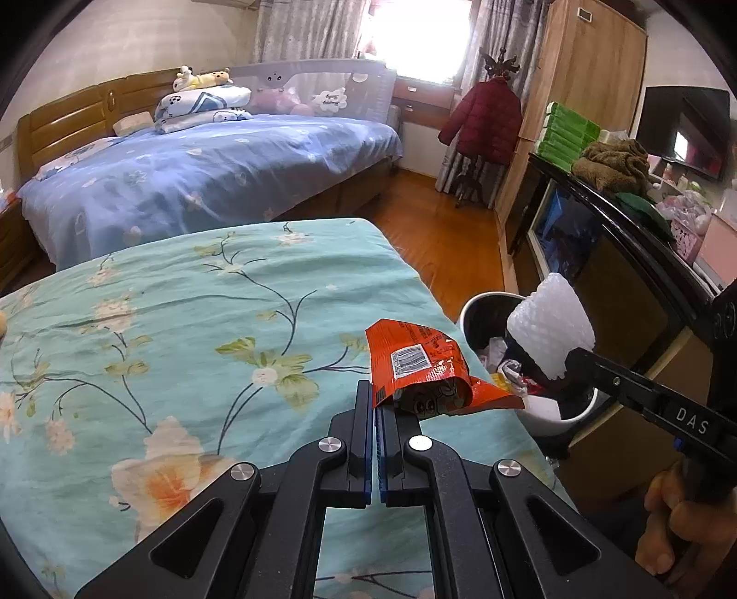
Input: What is the distance between the camera and the spot at pixel (184, 107)? (Unit: centimetres) A rough figure will do.
Output: 101
Input: What is the depth value of the spot at pixel (365, 358)? (Unit: centimetres) A rough figure will do.
Output: 23
Input: Q: distance between the spot at pixel (230, 151) and the spot at pixel (365, 358)? (Unit: centimetres) A rough figure will do.
Output: 62
Input: Is the spot at pixel (461, 149) in front of the red wrapper at (415, 364), as seen from the camera? Reply YES or NO.
Output: NO
